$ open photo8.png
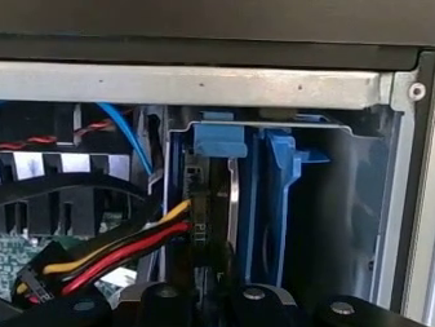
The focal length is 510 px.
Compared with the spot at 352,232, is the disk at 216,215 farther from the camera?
No
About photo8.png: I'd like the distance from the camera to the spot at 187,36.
5.4 inches
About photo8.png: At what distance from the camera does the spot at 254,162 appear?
8.2 inches
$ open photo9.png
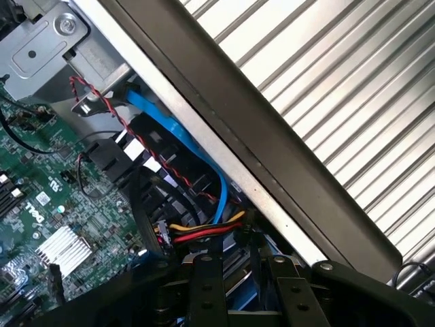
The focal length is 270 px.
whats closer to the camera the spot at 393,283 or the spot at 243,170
The spot at 243,170
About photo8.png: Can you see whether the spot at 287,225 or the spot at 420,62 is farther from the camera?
The spot at 287,225
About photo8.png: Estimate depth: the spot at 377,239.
7.0 inches
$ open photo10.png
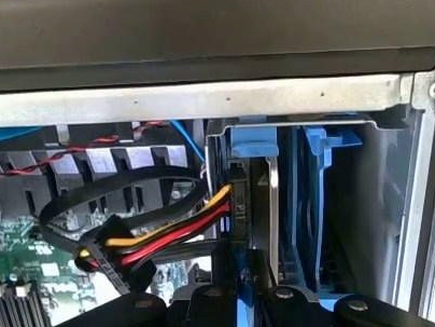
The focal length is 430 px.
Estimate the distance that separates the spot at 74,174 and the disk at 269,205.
4.5 inches
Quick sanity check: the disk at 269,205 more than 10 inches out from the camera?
No
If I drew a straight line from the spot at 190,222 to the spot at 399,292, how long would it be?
3.3 inches
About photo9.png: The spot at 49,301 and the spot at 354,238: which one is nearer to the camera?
The spot at 354,238
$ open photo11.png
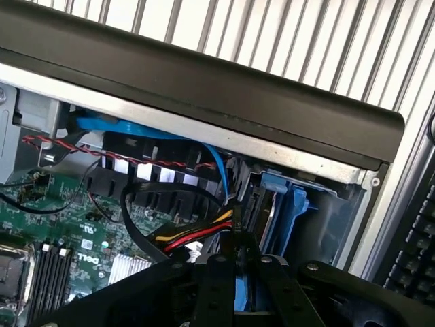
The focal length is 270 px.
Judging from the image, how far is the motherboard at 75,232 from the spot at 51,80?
9.2 inches
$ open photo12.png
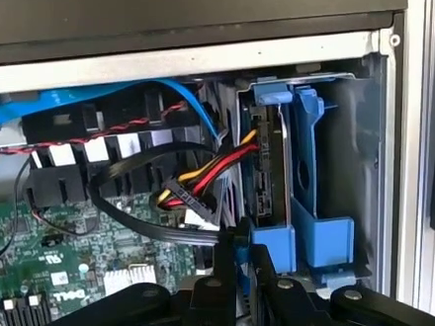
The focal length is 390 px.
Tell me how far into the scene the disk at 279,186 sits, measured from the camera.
8.0 inches
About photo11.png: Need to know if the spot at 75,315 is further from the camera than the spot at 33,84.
No
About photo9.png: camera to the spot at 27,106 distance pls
11.9 inches
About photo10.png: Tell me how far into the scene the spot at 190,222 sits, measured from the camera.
5.6 inches
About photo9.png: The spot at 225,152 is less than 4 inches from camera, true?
No
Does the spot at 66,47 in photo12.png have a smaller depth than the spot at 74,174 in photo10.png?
Yes
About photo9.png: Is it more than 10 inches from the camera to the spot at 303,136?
Yes
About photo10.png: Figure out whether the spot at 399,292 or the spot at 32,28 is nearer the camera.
The spot at 32,28
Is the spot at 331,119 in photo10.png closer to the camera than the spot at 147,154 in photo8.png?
Yes
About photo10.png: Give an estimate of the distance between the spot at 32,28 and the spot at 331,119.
4.0 inches
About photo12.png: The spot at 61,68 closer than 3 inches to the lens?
No
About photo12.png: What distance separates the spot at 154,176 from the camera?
10.1 inches
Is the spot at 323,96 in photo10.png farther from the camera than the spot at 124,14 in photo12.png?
No
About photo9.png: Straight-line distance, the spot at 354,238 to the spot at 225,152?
3.7 inches
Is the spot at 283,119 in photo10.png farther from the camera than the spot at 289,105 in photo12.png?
No
